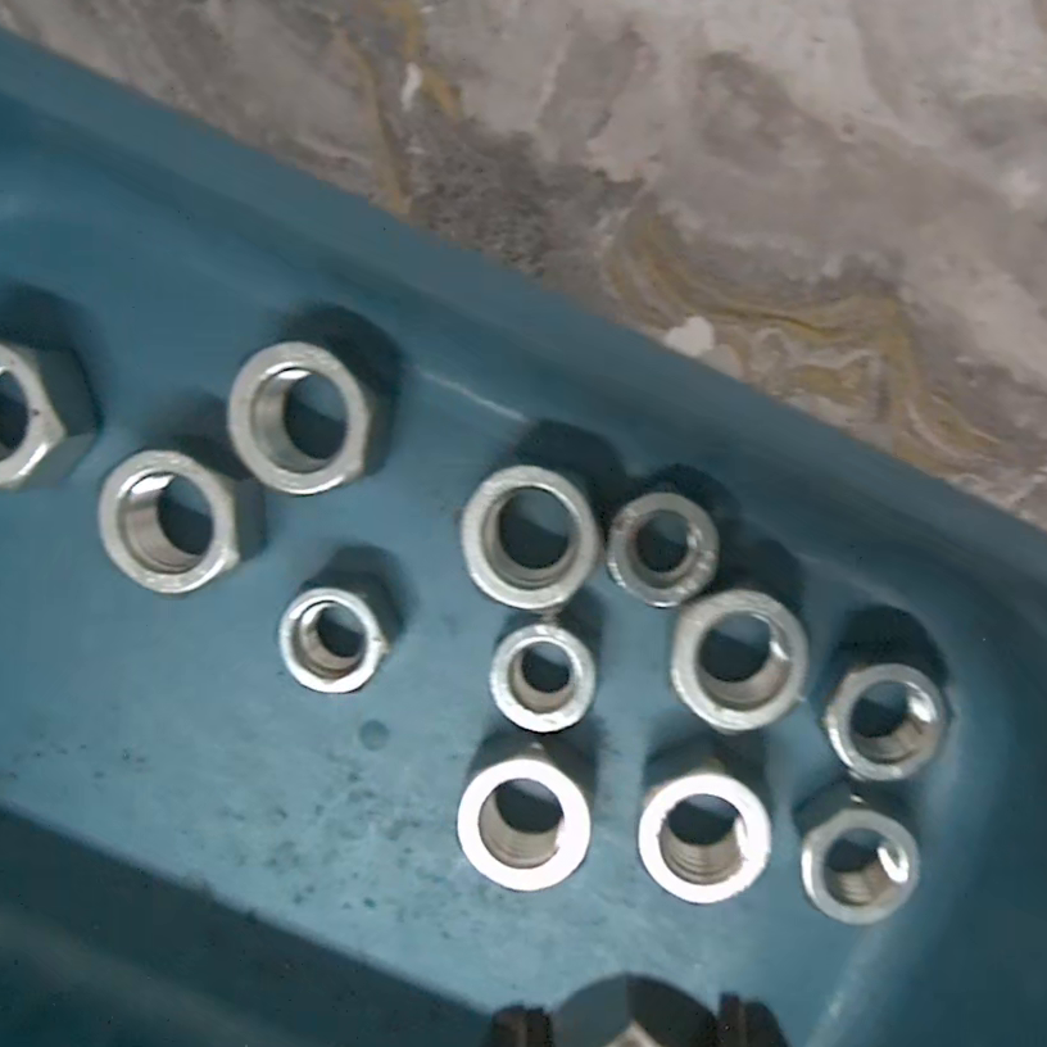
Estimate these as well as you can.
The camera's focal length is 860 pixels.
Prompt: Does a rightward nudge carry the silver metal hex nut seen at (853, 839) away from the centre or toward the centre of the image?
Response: away from the centre

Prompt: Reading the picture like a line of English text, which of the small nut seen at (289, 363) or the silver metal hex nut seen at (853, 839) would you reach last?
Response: the silver metal hex nut

